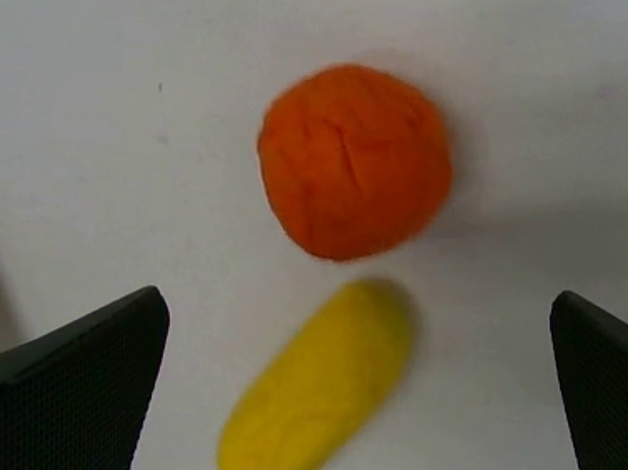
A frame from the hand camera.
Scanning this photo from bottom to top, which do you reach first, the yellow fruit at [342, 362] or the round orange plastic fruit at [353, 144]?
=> the yellow fruit
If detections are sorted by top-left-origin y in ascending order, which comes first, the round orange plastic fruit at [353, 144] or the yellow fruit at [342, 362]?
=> the round orange plastic fruit
